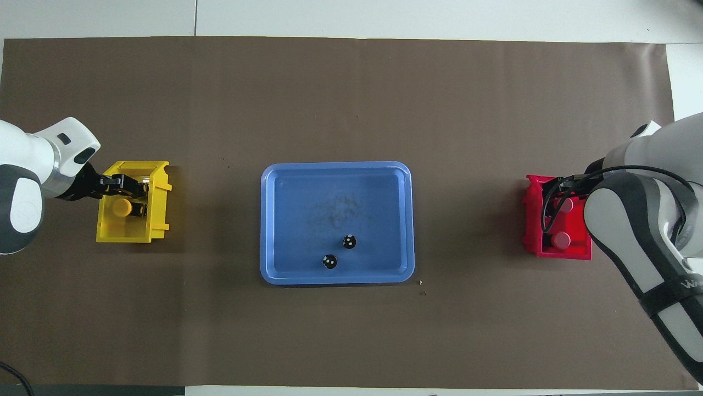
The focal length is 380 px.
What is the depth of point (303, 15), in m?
0.911
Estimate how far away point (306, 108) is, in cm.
88.2
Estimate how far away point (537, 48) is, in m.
0.891
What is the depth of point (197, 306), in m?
0.823
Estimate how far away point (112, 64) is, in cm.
89.5
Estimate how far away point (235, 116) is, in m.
0.881
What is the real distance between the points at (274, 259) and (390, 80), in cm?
49.3
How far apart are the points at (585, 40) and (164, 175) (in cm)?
102.3
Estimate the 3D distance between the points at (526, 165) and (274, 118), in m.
0.593
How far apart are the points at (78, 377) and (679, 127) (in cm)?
115.1
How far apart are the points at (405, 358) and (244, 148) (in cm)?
59.3
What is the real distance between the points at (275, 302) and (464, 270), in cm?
42.8
